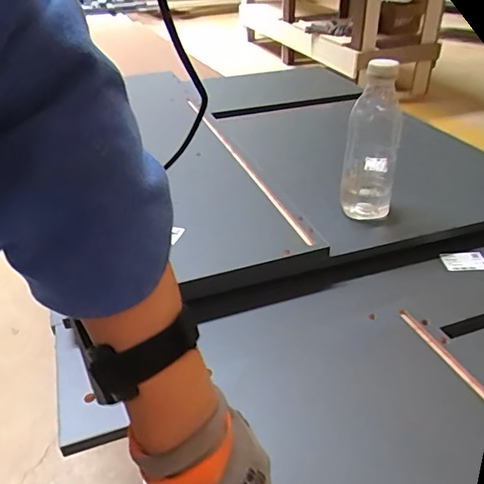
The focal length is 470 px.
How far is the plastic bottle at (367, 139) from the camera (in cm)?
70.8
